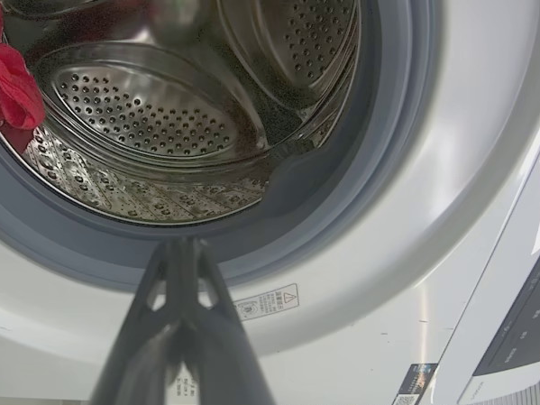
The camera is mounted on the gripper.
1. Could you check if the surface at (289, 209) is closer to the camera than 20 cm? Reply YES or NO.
NO
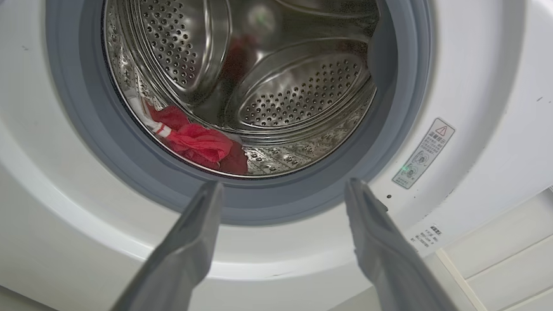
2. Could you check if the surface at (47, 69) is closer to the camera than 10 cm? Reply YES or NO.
NO
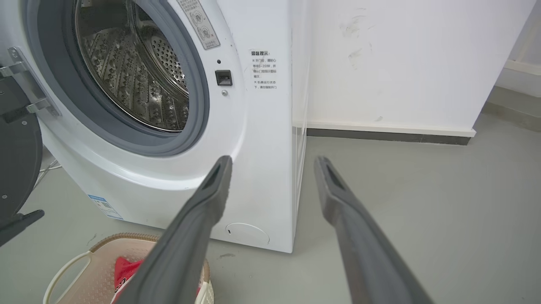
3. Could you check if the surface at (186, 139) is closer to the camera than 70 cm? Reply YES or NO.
YES
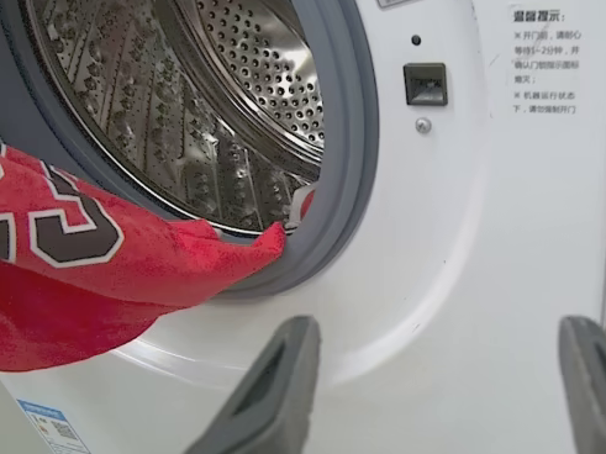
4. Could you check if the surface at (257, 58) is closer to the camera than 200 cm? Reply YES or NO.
YES
